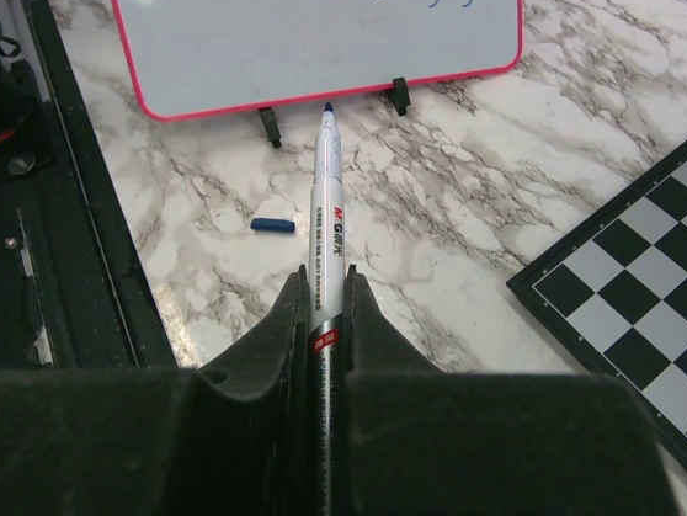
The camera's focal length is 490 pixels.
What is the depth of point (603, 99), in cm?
52.1
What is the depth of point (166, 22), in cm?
45.7
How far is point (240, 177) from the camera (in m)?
0.507
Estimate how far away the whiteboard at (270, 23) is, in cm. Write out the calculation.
Physical size ≈ 41.9 cm
Opposite edges: (118, 23), (521, 23)
Size in the image = 521 − 118 = 403 px
Depth = focal length × physical size / size in the image = 490 × 41.9 / 403 = 50.9 cm
